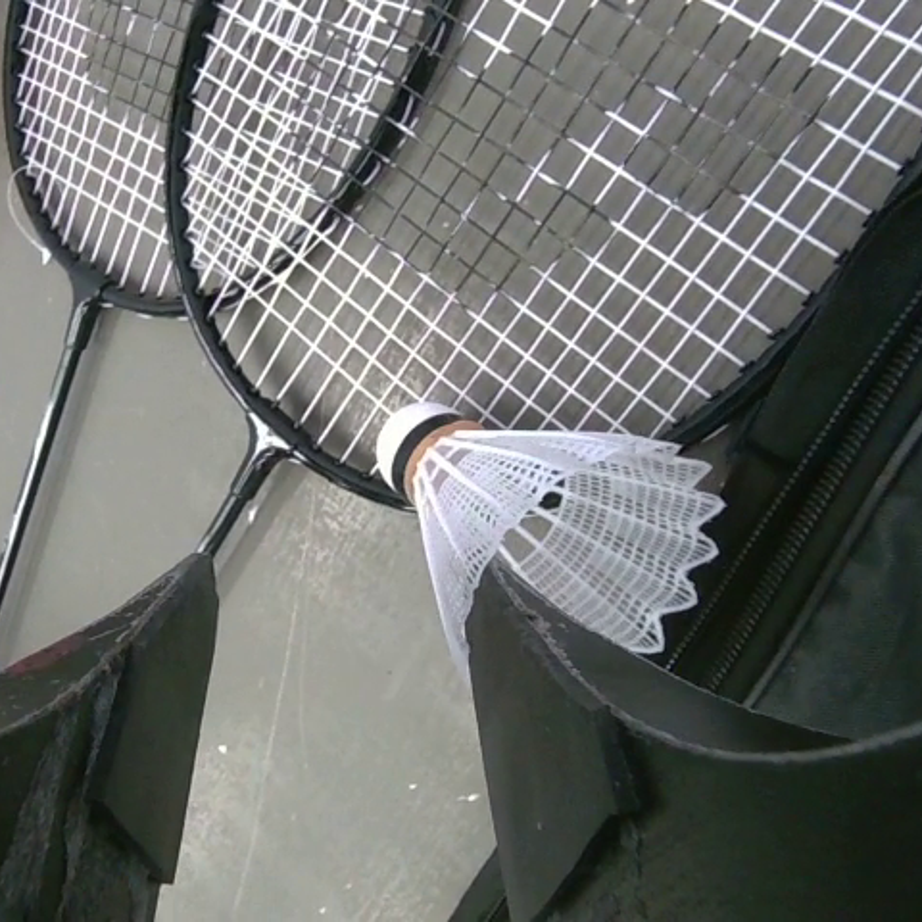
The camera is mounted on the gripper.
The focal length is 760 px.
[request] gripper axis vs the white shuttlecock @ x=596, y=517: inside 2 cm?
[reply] No
